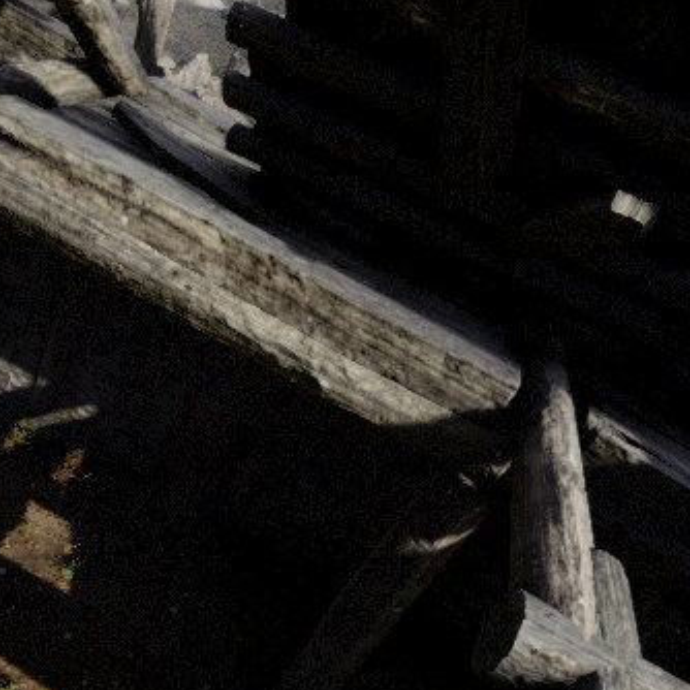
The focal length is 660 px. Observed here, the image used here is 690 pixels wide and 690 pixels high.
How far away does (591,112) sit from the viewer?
136 inches

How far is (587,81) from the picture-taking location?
3374 millimetres

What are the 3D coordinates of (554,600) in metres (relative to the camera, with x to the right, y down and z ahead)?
(0.94, 1.17, 3.01)

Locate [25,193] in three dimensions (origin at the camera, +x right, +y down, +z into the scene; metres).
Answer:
(-2.40, -1.12, 4.85)

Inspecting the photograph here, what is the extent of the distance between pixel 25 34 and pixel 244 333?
463 centimetres

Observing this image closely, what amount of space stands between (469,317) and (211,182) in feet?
7.82

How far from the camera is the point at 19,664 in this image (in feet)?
21.1

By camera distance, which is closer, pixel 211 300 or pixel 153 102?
pixel 211 300

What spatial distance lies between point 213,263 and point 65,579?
514 cm

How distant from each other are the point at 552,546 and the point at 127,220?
11.7ft

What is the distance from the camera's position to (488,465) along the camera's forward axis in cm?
499

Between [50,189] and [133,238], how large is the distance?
72 centimetres

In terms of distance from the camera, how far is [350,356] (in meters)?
4.86

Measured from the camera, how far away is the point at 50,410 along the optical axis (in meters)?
9.26

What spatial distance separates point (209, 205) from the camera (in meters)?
4.86

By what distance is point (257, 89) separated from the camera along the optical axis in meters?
4.87

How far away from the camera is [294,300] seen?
478 centimetres

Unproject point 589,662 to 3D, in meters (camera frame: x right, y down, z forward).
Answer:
(1.00, 1.32, 2.74)

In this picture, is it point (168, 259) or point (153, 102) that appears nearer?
point (168, 259)

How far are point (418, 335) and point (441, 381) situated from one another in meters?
0.39
